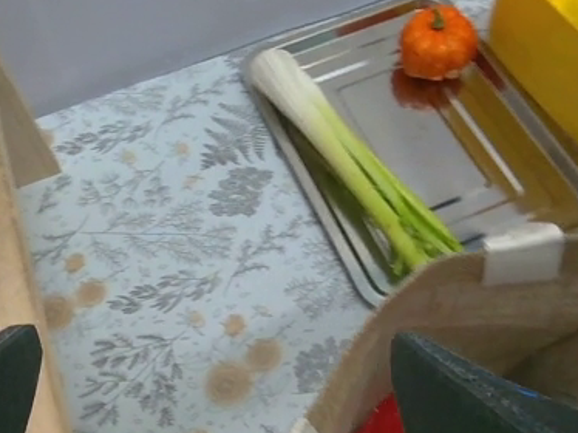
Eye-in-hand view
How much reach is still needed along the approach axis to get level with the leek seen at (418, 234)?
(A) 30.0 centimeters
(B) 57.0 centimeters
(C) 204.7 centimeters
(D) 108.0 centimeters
A
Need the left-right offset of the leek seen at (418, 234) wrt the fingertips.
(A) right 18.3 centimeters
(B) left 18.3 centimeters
A
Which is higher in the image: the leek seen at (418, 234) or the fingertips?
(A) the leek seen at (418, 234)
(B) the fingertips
A
